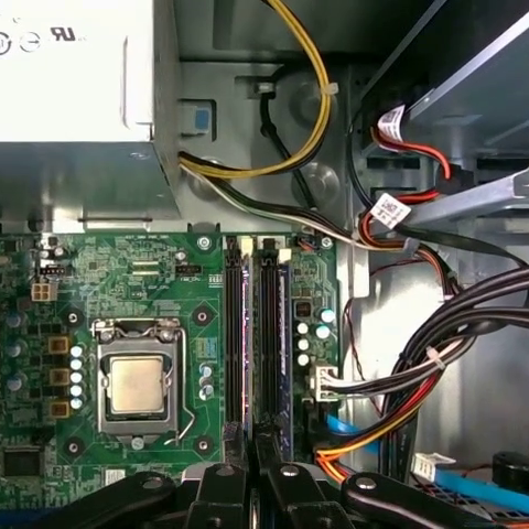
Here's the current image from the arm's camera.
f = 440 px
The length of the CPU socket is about 6.9 centimeters.
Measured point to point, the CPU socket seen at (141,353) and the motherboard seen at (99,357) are 2.4 centimeters apart.
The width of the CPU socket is 4.7 centimeters.
